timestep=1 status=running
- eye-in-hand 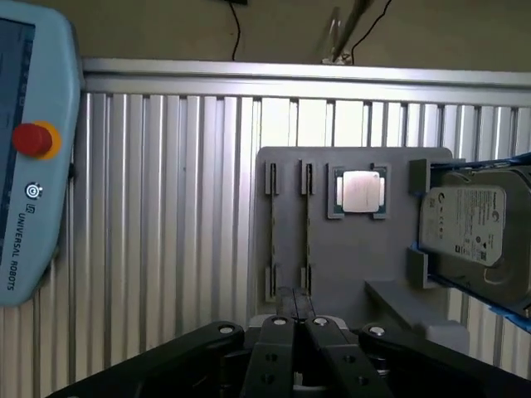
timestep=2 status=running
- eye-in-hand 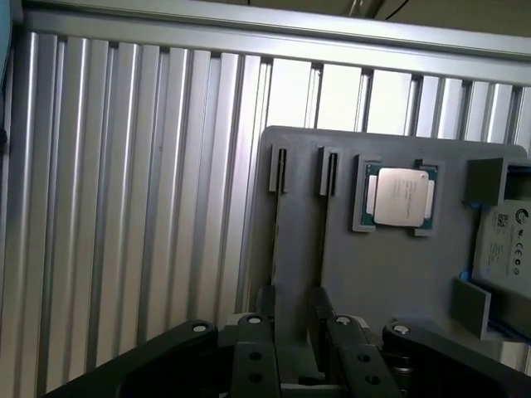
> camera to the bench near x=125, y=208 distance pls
Roughly 261 mm
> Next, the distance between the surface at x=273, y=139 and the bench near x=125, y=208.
Roughly 130 mm
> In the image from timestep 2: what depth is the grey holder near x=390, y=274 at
Roughly 256 mm
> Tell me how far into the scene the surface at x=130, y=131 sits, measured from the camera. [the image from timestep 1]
Roughly 352 mm
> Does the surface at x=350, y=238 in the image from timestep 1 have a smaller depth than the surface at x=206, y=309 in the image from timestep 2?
No
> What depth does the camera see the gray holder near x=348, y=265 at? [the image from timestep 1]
Roughly 349 mm
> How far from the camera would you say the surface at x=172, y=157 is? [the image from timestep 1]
Roughly 353 mm
